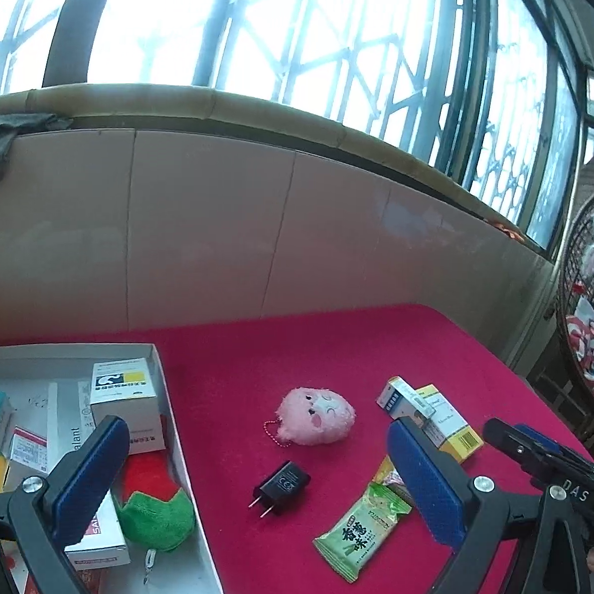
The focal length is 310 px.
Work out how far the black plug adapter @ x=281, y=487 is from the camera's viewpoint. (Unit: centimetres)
about 22.5 centimetres
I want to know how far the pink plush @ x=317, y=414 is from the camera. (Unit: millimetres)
about 274 millimetres
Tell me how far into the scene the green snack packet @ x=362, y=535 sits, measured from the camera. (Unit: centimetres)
about 20.2 centimetres
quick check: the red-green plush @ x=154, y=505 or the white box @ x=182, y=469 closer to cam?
the red-green plush
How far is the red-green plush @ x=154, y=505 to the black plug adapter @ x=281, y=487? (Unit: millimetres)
about 106 millimetres
